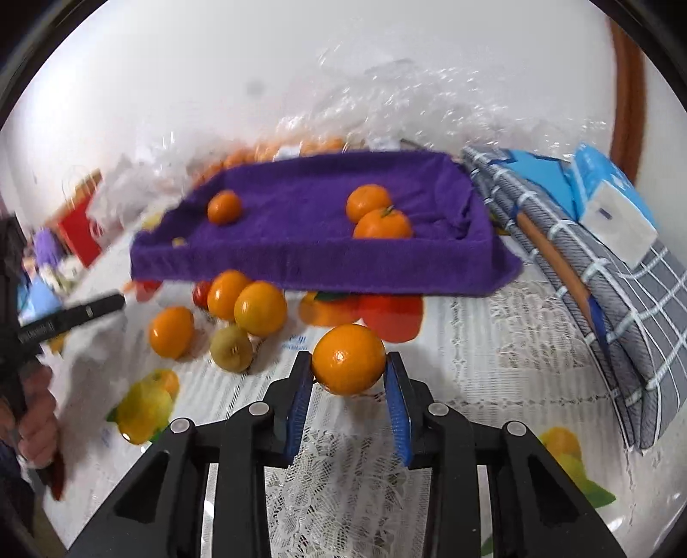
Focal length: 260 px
Prompt: Guess how far the spot at (256, 338) is from the lens.
Response: The estimated depth of the spot at (256, 338) from the camera is 6.5 in.

Prompt: Which has more distance from the camera: the spot at (250, 79) or the spot at (534, 351)?
Response: In terms of distance to the camera, between the spot at (534, 351) and the spot at (250, 79) the larger belongs to the spot at (250, 79).

Prompt: Which is nearer in depth, the spot at (327, 264) or the spot at (293, 493)?
Response: For the spot at (327, 264) versus the spot at (293, 493), closer to the camera is the spot at (293, 493).

Prompt: When you look at this photo, can you tell me which of the two, the spot at (426, 204) or the spot at (433, 260), is positioned farther away from the camera that took it?
Response: Depth comparison of the spot at (426, 204) and the spot at (433, 260): the farther is the spot at (426, 204).

